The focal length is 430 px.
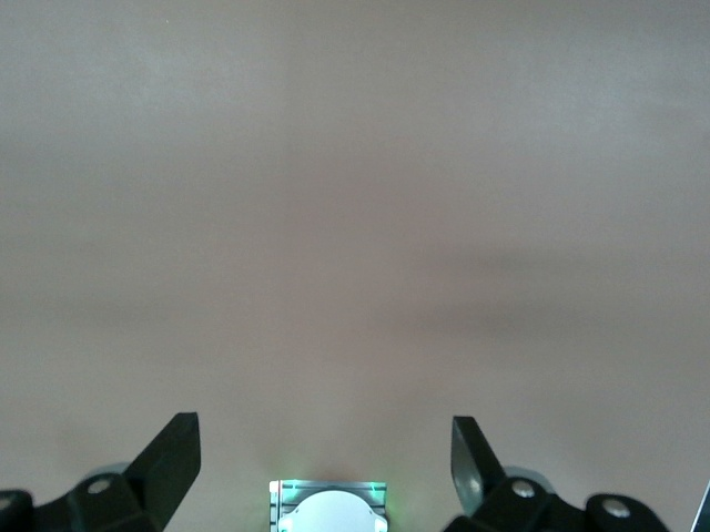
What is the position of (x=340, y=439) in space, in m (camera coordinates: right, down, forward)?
(-0.029, 0.281, 0.699)

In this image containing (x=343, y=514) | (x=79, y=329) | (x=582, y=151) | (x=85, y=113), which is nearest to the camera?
(x=85, y=113)

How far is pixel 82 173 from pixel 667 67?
0.782 meters

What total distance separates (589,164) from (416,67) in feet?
0.898

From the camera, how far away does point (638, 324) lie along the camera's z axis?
2.170 feet

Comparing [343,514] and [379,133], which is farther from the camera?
[343,514]

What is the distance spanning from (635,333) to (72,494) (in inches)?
29.76

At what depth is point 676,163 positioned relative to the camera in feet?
1.944

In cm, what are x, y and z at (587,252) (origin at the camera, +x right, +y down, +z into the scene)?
(33.6, -2.3, 62.4)

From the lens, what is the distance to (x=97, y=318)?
2.046ft

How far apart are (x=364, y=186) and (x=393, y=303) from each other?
0.575 feet

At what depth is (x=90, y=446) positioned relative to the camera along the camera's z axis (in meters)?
0.684

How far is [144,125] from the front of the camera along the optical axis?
55.2 centimetres

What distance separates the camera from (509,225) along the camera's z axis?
609 mm

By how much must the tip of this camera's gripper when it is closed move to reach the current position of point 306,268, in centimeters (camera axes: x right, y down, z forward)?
(-6.2, -5.8, 45.2)

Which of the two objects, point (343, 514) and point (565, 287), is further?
point (343, 514)

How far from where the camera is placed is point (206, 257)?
60.6cm

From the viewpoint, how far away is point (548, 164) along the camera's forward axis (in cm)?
58.7

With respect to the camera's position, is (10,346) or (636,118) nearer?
(636,118)

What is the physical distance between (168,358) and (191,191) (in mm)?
258

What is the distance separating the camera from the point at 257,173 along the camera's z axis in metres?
0.576

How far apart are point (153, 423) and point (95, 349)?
148mm

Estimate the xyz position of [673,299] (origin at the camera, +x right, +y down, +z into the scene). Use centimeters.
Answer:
(48.5, 4.9, 65.2)

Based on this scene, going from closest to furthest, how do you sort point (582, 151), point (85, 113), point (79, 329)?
point (85, 113)
point (582, 151)
point (79, 329)

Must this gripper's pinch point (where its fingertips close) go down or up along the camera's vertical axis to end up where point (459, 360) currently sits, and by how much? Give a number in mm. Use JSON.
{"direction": "down", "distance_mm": 85}

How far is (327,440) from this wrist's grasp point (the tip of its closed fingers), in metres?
0.580

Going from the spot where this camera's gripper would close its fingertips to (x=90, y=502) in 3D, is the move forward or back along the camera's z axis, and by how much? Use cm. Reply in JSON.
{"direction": "back", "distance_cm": 6.5}
